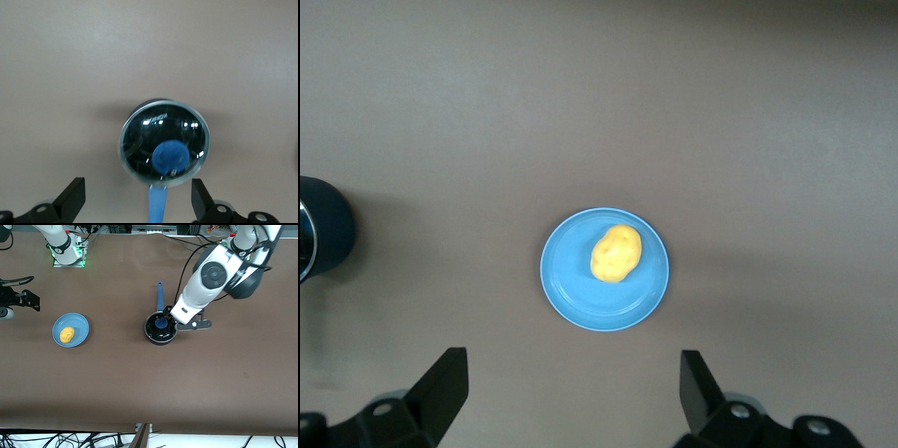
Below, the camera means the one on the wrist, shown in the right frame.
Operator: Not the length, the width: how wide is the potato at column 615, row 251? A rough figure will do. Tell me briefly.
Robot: About 0.06 metres across.
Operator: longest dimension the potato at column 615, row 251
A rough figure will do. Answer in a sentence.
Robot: I'd put the potato at column 615, row 251 at 0.09 metres.
